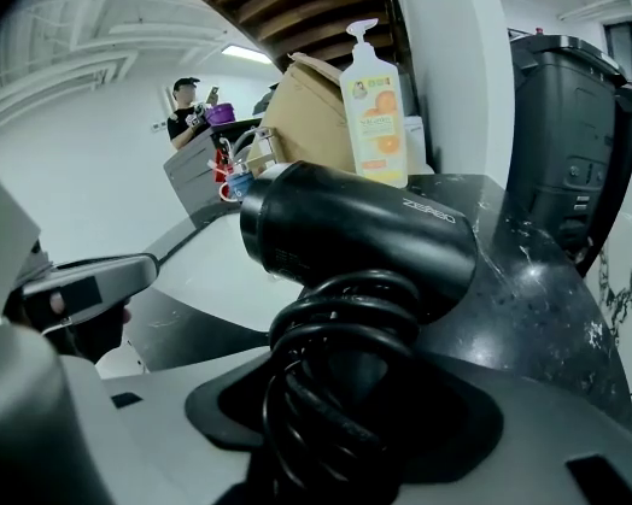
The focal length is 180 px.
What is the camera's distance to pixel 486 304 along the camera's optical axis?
0.102m

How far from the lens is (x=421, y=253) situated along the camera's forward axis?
8.4cm

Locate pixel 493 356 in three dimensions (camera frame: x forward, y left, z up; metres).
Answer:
(0.074, -0.112, -0.067)

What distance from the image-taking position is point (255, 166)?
1.203ft

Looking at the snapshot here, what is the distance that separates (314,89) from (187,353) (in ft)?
1.544

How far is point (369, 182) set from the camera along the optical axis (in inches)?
3.95

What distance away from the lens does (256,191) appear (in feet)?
0.331

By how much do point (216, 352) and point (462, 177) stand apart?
1.610 ft

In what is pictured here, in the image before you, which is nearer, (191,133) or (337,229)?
(337,229)

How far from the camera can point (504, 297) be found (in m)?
0.099

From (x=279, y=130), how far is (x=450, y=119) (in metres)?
0.931

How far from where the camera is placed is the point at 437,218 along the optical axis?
3.53 inches

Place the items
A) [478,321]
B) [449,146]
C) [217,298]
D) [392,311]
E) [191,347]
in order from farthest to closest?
[449,146] > [217,298] > [191,347] > [478,321] > [392,311]

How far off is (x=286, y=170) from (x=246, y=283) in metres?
0.155

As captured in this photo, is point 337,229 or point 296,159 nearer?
point 337,229

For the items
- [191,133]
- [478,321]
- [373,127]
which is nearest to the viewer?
[478,321]

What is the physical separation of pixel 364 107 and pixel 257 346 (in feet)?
1.159

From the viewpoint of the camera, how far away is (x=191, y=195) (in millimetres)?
922

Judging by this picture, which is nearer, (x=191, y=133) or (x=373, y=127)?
(x=373, y=127)

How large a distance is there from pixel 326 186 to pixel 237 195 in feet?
1.548

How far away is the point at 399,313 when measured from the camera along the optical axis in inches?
2.84

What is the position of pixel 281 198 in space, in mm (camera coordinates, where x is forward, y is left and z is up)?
(96, 19, 29)

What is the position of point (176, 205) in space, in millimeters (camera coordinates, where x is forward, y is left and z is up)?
(1837, 1605, 540)
